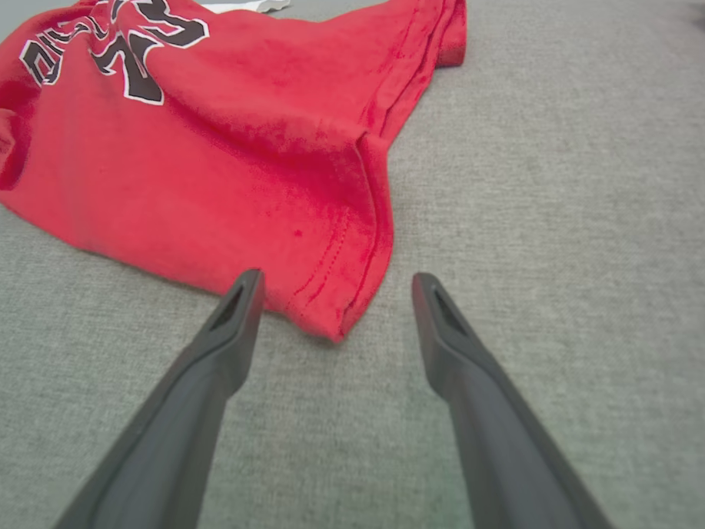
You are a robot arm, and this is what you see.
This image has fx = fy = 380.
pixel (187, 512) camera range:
6 centimetres.
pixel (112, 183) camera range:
15 centimetres.
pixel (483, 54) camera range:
21 centimetres.
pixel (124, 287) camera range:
14 centimetres.
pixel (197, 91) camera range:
17 centimetres.
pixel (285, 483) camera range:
10 centimetres.
